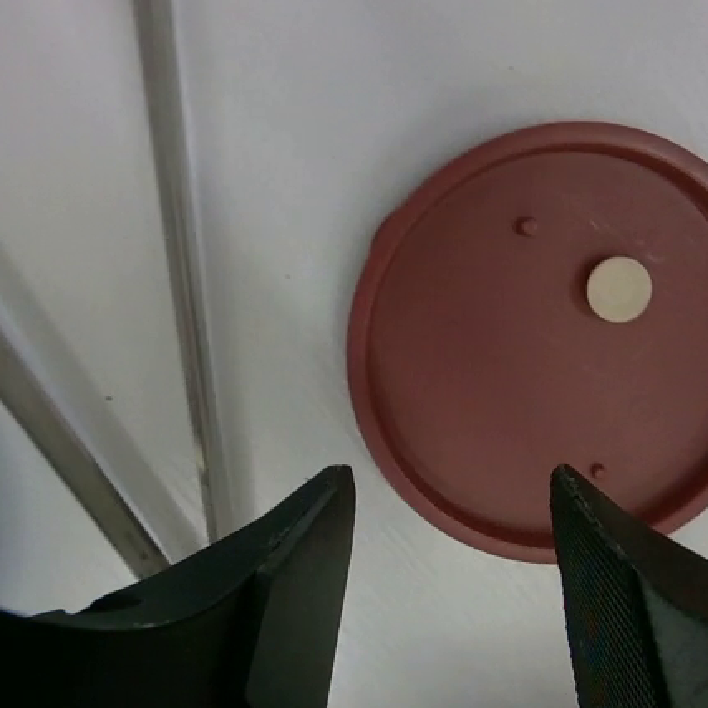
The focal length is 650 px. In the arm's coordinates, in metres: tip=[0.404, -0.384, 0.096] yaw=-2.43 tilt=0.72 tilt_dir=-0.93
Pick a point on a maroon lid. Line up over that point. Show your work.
Maroon lid: at (494, 377)
Going straight down, the gripper lands at: (435, 422)
Offset right in the picture ≈ 0.019 m
Offset up in the picture ≈ 0.015 m
Picture right, in the arm's axes = (cos(yaw), sin(yaw)) = (cos(-2.43), sin(-2.43)) = (-0.757, -0.653)
Picture up, in the arm's axes = (-sin(yaw), cos(yaw)) = (0.653, -0.757)
Move = offset right × picture right + offset up × picture up = 0.019 × (-0.757, -0.653) + 0.015 × (0.653, -0.757) = (-0.005, -0.024) m
Goal = tip + move = (0.404, -0.384) + (-0.005, -0.024) = (0.399, -0.408) m
Length of the move = √((-0.005)² + (-0.024)²) = 0.025 m
Already lined up (within 0.02 m)? 0.025 ≥ 0.02, so no
